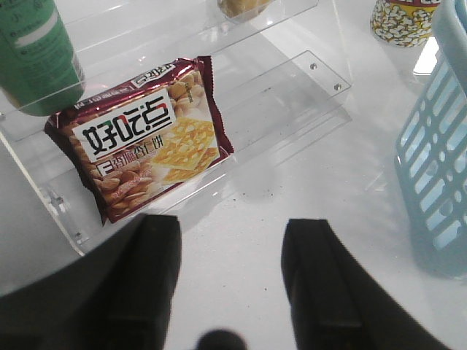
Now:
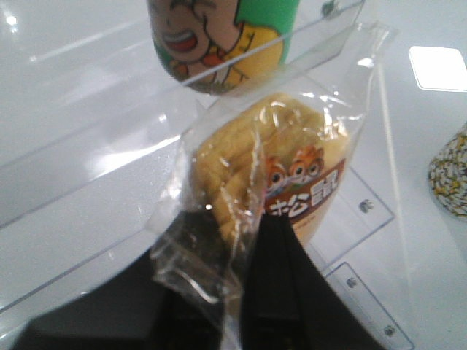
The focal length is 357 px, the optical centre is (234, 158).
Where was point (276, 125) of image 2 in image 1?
out of view
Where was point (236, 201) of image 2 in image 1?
out of view
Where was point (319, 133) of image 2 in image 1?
out of view
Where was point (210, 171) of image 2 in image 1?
out of view
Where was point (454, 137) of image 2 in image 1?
out of view
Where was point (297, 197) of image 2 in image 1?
out of view
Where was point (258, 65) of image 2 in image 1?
out of view
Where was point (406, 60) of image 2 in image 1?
out of view
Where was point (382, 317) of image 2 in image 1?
[333, 90]
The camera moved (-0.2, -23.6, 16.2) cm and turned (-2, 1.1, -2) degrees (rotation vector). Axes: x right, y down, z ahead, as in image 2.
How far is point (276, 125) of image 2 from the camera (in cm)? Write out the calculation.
Same point in image 1: out of view, so can't triangulate
Estimated depth ≈ 13.5 cm
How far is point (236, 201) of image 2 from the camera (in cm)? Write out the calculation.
Same point in image 1: out of view, so can't triangulate
Estimated depth ≈ 10.2 cm
